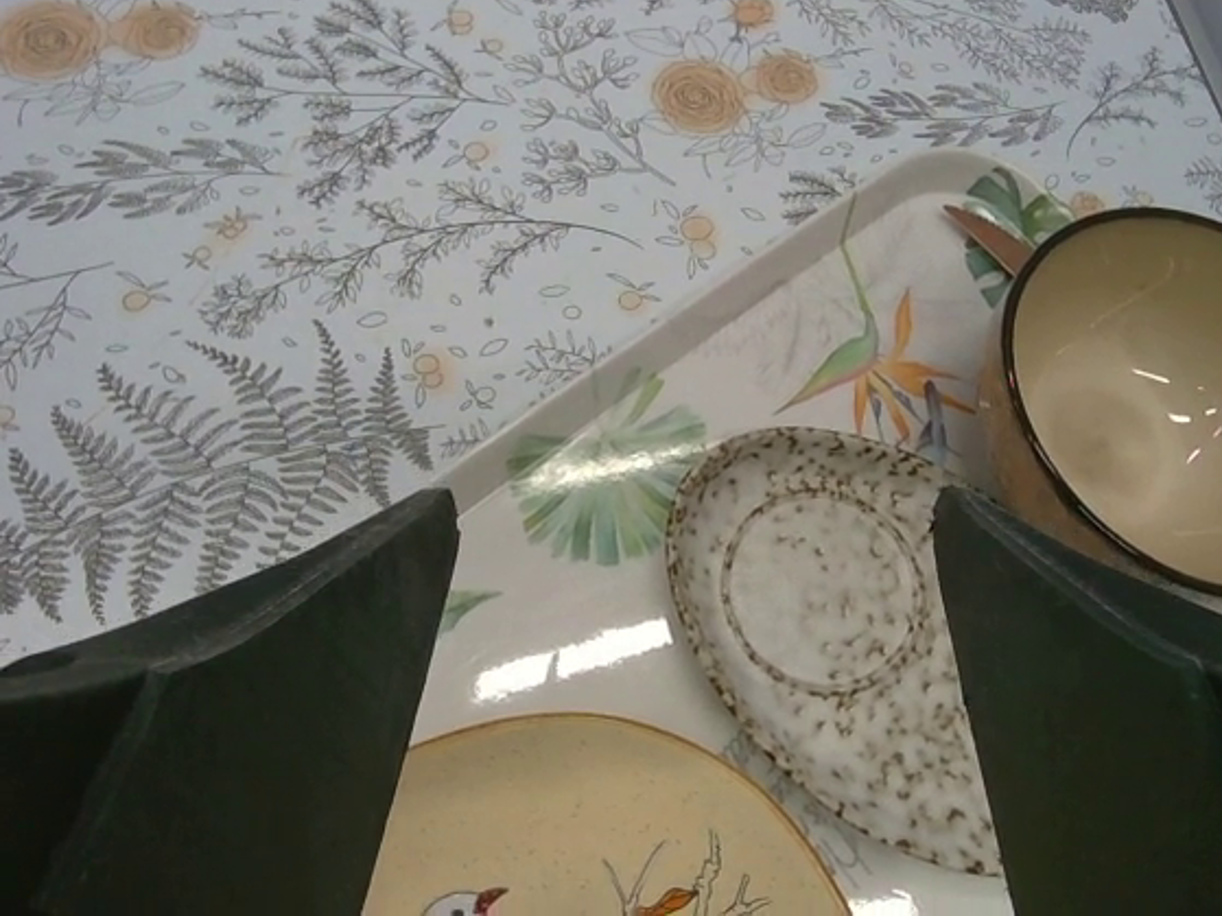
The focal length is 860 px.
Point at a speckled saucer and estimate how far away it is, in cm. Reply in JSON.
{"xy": [799, 543], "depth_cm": 28.7}
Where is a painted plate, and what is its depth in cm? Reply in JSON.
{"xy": [560, 812], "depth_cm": 24.2}
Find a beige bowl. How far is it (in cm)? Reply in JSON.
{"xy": [1188, 407], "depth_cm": 30.6}
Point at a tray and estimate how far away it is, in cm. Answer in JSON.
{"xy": [556, 626], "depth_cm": 27.6}
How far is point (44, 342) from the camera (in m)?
0.296
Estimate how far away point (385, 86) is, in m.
0.350
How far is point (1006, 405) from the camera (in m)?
0.251
